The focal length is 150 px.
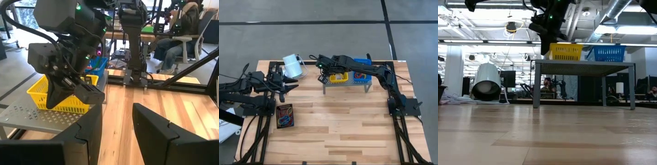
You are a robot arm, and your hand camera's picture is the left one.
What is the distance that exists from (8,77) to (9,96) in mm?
607

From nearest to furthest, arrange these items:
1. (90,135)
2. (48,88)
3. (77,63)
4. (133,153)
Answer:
1. (90,135)
2. (77,63)
3. (48,88)
4. (133,153)

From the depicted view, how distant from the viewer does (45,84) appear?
40.3cm

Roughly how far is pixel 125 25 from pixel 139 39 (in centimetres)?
9.8

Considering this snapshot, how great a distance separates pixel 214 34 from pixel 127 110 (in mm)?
4722

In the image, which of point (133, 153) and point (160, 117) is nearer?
point (160, 117)

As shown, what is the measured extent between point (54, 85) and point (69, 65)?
65 millimetres

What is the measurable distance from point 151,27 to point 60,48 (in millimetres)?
2101

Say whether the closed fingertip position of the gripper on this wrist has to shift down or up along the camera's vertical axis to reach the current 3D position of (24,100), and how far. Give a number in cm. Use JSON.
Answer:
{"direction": "down", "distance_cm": 3.1}

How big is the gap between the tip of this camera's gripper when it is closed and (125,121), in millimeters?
469

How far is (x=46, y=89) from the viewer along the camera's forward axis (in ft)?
1.320

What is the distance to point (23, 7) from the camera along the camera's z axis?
14.737 feet

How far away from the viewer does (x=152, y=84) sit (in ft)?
2.550

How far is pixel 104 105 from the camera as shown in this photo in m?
0.639

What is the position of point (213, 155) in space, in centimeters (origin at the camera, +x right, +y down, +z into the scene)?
(2.7, 1.9, 3.8)

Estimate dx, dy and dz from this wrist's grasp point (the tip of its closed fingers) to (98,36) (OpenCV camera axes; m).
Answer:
(-0.027, -0.101, 0.151)

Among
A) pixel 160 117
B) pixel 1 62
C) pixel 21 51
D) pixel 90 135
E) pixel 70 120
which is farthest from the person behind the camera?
pixel 21 51

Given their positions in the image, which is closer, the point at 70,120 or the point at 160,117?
the point at 160,117

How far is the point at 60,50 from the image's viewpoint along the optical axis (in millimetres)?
236

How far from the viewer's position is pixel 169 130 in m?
0.066

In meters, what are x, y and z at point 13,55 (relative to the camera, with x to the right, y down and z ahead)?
(-2.302, -0.640, 3.448)

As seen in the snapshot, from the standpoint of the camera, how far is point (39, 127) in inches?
12.44

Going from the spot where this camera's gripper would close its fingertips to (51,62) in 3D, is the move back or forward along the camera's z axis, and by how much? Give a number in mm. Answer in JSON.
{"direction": "forward", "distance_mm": 116}

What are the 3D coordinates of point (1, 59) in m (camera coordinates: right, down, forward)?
(-2.416, -0.504, 3.193)

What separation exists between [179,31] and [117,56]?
127.6cm

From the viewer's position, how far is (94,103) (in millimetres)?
255

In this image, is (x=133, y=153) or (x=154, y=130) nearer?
(x=154, y=130)
